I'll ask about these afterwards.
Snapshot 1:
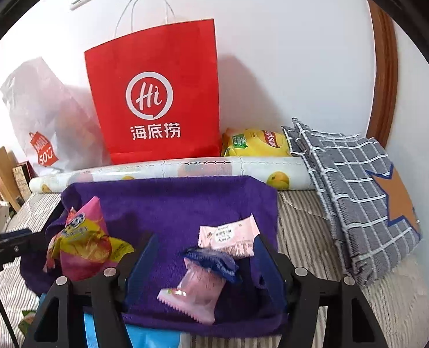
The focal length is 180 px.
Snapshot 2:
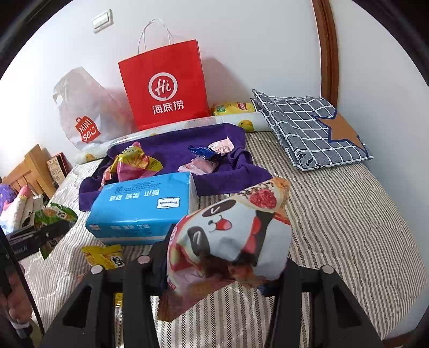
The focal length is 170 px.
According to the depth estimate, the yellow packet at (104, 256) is 14.8 cm from the camera.
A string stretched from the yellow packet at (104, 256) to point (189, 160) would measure 25.1 cm.
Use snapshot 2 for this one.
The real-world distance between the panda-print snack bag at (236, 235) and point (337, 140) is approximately 40.9 cm.
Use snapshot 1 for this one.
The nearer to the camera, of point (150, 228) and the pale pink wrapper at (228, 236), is the pale pink wrapper at (228, 236).
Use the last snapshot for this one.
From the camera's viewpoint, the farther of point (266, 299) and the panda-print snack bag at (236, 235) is point (266, 299).
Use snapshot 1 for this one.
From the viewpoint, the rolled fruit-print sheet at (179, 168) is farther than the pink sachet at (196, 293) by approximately 14.5 cm.
